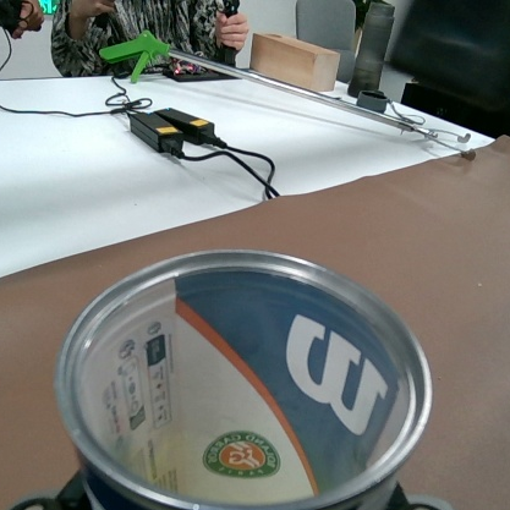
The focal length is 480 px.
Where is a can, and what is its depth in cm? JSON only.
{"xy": [245, 394], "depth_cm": 17.3}
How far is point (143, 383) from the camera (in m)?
0.152
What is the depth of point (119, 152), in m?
0.720
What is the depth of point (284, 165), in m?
0.753
